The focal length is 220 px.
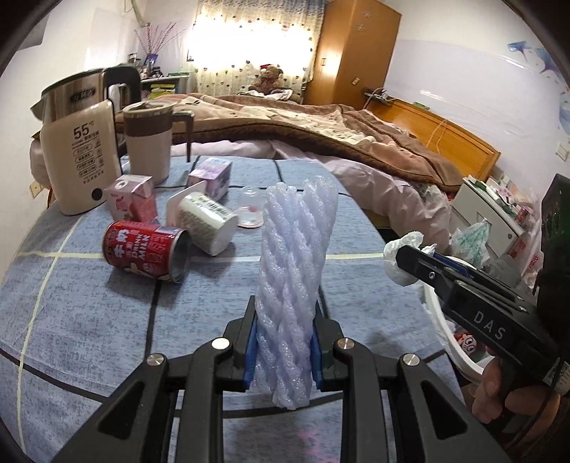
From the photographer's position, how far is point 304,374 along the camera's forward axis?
8.1 cm

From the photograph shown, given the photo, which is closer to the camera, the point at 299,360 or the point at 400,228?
the point at 299,360

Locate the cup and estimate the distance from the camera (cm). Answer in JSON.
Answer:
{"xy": [206, 226], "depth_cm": 19.9}

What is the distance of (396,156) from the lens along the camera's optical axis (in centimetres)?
83.4

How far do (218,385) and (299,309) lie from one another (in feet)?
0.145

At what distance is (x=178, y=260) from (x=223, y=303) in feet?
0.194

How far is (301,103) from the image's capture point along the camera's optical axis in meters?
2.262

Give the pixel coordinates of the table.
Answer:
(89, 320)

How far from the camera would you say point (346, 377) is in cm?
6.4

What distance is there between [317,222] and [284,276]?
2.9cm

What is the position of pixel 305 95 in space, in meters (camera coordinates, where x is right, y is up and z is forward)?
(0.296, 1.860, 2.256)

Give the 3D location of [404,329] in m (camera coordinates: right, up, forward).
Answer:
(0.134, -0.092, 0.201)

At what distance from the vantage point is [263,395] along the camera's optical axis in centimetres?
13.8

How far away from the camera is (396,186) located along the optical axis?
27.27 inches

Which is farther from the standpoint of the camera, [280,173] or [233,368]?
[280,173]

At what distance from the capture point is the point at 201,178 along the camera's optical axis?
0.248 metres

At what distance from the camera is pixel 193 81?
1.839 meters

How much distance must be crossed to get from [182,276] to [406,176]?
851 millimetres

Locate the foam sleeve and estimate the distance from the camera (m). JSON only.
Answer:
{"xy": [293, 281], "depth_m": 0.090}

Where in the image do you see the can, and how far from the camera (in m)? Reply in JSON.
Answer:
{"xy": [146, 251], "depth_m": 0.163}

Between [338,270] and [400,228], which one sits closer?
[338,270]
